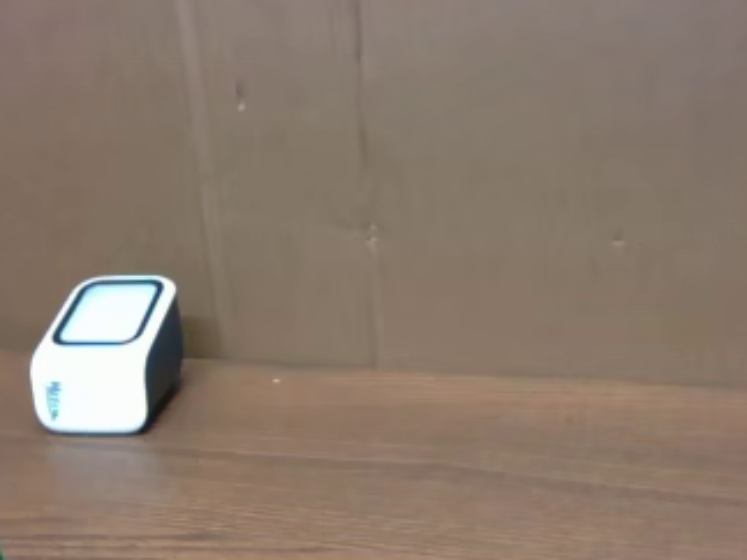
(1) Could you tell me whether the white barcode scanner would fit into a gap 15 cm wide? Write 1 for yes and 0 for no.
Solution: 1
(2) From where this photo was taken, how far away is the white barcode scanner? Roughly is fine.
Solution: Roughly 55 cm.
